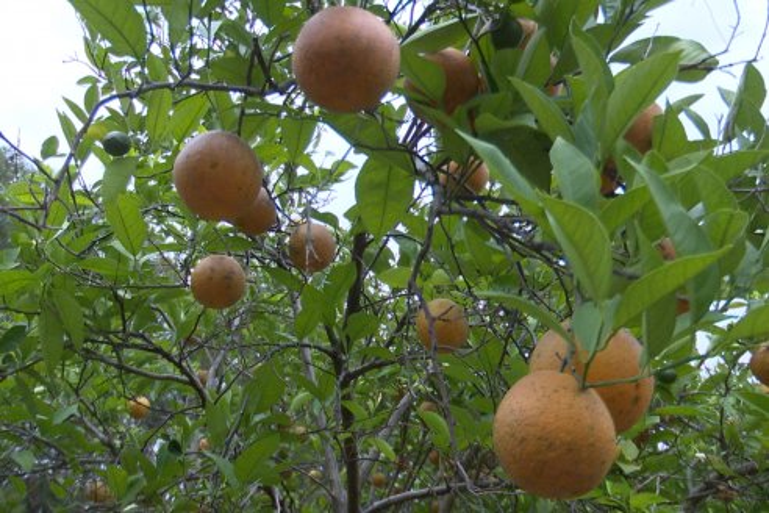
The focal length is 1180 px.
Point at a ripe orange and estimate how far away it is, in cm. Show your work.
Pixel: (554, 435)
Endpoints: (518, 382), (590, 490)
Apparent size = sqrt((590 - 518)**2 + (490 - 382)**2) = 130 px
Actual size ~ 7.5 cm
Depth = focal length * actual size / apparent size = 1180 * 7.5 / 130 = 68.1 cm
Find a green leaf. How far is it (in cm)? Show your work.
Pixel: (661, 283)
Endpoints: (615, 315), (729, 247)
Apparent size = sqrt((729 - 615)**2 + (315 - 247)**2) = 133 px
Actual size ~ 7.1 cm
Depth = focal length * actual size / apparent size = 1180 * 7.1 / 133 = 63.0 cm
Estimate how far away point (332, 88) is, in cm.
80.4
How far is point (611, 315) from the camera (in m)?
0.671
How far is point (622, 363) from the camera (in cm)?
72.6
